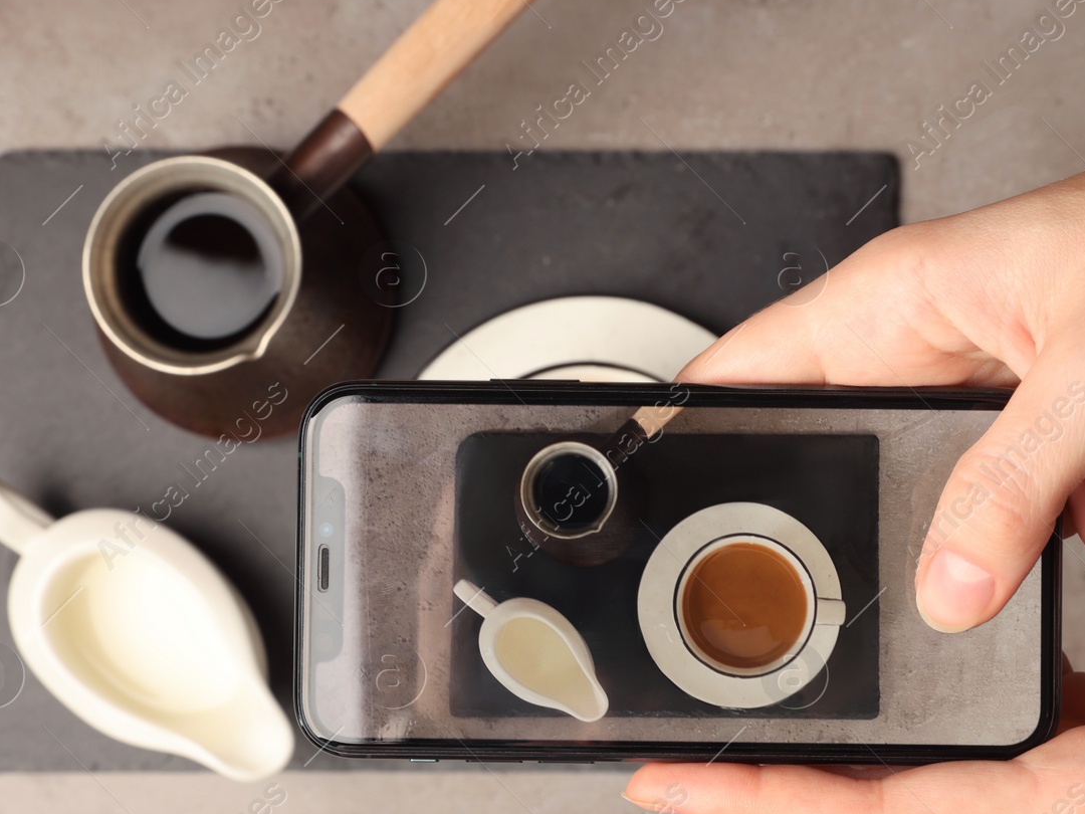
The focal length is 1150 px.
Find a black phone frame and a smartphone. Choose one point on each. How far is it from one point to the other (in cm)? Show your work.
Black phone frame: pixel (666, 746), depth: about 24.4 cm
Smartphone: pixel (649, 574), depth: about 24.6 cm
Offset across the image: about 3.6 cm
Depth offset = 24.6 - 24.4 = 0.2 cm
Straight-line distance = sqrt(offset across the image^2 + depth offset^2) = sqrt(3.6^2 + 0.2^2) = 3.6 cm
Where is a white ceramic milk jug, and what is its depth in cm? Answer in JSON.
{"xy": [136, 630], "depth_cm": 29.7}
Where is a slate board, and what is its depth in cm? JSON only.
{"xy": [472, 279], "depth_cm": 31.0}
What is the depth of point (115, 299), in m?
0.265
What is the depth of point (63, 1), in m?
0.335
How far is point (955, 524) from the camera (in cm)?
21.1
